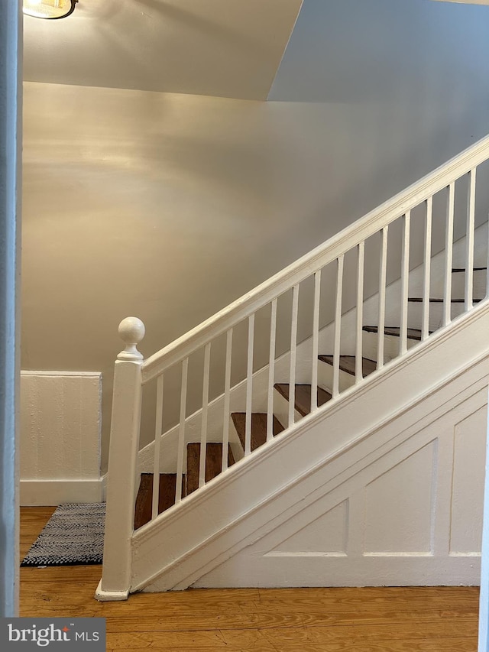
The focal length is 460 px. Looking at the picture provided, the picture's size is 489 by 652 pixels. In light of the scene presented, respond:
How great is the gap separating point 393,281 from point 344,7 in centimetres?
173

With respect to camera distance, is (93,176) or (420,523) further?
(93,176)

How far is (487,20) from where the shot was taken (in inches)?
119

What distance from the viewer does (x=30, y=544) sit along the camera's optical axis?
2.26m

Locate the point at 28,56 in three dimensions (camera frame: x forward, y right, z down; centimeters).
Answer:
(238, -111, -138)

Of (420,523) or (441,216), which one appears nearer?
(420,523)

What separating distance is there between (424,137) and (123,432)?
2.59 m

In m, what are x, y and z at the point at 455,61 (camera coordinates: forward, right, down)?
(2.99, 1.37, -1.71)

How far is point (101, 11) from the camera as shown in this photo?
6.49 feet

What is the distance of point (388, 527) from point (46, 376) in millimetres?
2053

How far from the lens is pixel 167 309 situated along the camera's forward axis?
286 centimetres

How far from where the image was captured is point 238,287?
2877 millimetres

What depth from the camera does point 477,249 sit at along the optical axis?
306cm

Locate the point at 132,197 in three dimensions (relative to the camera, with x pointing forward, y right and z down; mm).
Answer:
(2820, -682, -782)

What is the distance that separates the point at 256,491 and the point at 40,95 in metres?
2.51

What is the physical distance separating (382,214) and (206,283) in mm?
1236

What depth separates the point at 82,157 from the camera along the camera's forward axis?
2.78 metres

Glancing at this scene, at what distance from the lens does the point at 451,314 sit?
2.52m

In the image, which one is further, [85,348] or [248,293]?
[85,348]

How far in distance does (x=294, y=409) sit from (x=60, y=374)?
1507 millimetres

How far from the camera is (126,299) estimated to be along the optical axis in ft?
9.31
